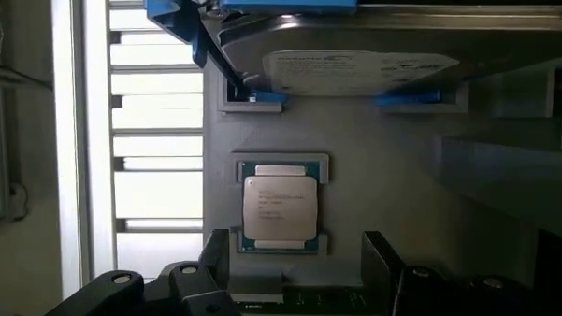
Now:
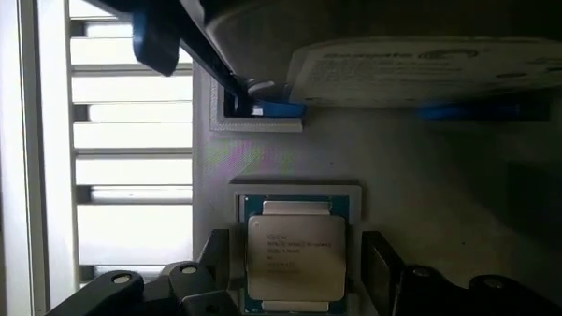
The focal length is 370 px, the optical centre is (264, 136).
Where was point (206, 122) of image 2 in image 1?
[213, 107]
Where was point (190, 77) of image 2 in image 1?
[201, 74]
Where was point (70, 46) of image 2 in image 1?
[110, 51]
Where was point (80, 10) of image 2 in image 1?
[118, 24]
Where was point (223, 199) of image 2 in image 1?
[226, 165]
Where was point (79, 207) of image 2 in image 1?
[115, 173]
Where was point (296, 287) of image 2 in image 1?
[280, 229]
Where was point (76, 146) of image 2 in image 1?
[114, 127]
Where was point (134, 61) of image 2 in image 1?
[159, 62]
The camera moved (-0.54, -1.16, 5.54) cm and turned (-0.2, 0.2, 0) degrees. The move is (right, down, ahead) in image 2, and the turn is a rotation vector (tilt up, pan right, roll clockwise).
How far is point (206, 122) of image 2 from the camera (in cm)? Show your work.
Same point in image 1: (213, 107)
Lens distortion: small
With the camera's turn undone = (213, 107) rotated by (0.2, -0.2, 0) degrees = (212, 106)
Shift in y = 106 - 122 = -16 px
Pixels from centre = 106 - 136 = -30 px
Depth = (focal length * move down - pixels from centre * move ahead) / shift = (370 * (-1.16) - (-30) * 5.54) / (-16) = (-429.2 - (-166.2)) / (-16) = -263 / (-16) = 16.4 cm
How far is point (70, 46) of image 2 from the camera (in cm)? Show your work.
Same point in image 1: (110, 51)
Lens distortion: small
With the camera's turn undone = (110, 51) rotated by (0.2, -0.2, 0) degrees = (108, 50)
Shift in x = 108 - 70 = 38 px
Pixels from centre = 108 - 264 = -156 px
Depth = (focal length * move right - pixels from centre * move ahead) / shift = (370 * (-0.54) - (-156) * 5.54) / 38 = (-199.8 - (-864.24)) / 38 = 664.44 / 38 = 17.5 cm
